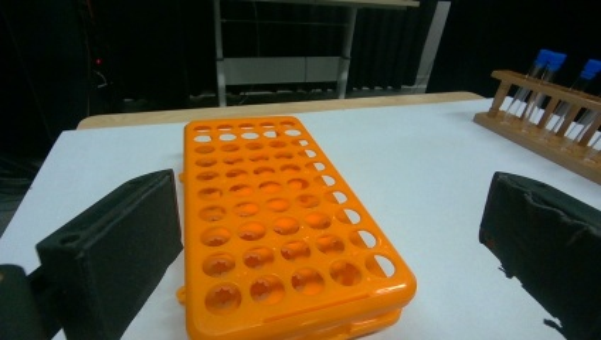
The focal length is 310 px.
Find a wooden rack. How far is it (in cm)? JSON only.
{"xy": [545, 142], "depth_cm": 43.4}
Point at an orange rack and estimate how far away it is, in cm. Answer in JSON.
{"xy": [299, 274], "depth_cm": 17.5}
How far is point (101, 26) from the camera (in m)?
1.673
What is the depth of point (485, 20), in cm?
126.8
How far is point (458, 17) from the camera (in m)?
1.385
